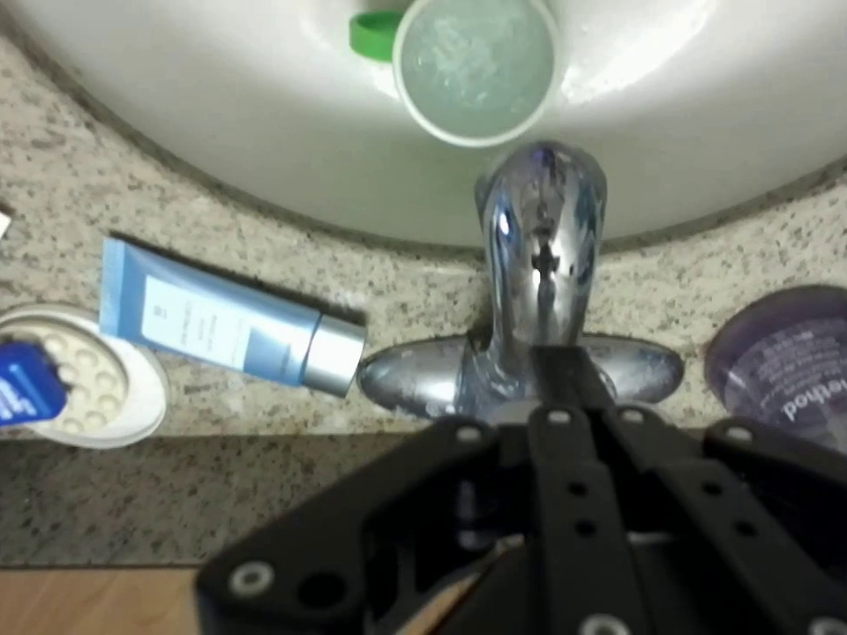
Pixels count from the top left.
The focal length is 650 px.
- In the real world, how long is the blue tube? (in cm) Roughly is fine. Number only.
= 12
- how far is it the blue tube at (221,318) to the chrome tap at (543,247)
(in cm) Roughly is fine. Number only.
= 16
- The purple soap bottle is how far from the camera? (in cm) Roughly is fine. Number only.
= 27
